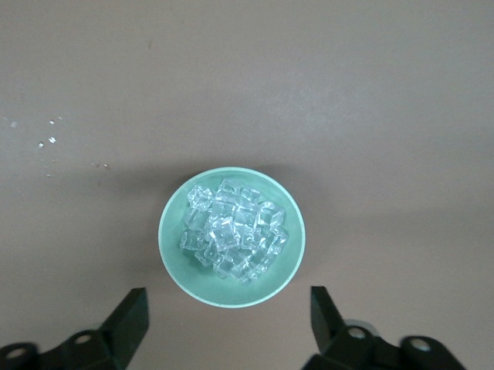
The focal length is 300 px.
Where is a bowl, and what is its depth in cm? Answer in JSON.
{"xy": [199, 281], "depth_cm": 29.2}
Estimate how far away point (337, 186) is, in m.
0.318
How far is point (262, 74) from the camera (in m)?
0.300
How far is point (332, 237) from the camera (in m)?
0.327
